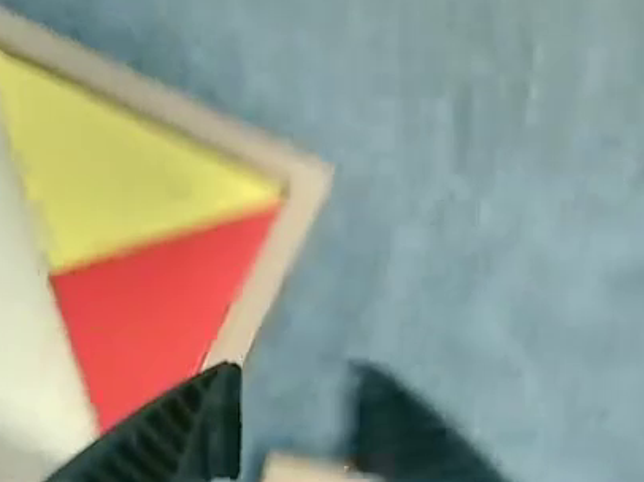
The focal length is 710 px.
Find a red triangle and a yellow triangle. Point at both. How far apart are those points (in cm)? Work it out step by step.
Red triangle: at (146, 309), depth ≈ 19.8 cm
Yellow triangle: at (118, 183), depth ≈ 20.3 cm
Gap in the image plane ≈ 3.7 cm
Depth gap = 20.3 - 19.8 = 0.5 cm
Total distance = √(gap in the image plane² + depth gap²) = √(3.7² + 0.5²) = 3.7 cm
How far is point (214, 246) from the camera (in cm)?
20.1
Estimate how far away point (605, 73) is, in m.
0.219
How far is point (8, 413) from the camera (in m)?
0.201
